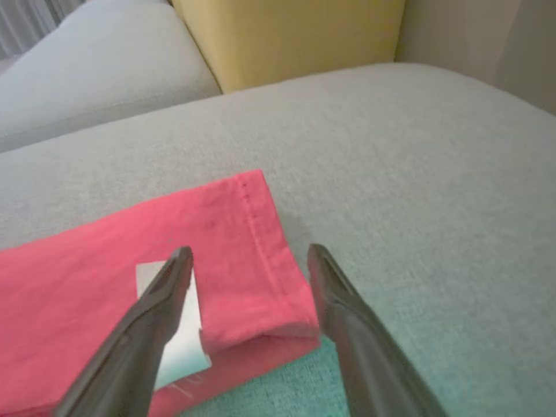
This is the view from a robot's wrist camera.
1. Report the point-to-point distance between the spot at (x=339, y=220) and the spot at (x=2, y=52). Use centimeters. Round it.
409 cm
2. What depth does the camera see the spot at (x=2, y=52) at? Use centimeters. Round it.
264 cm
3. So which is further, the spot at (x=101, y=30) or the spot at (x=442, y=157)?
the spot at (x=101, y=30)
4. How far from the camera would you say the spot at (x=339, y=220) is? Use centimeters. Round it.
19 cm
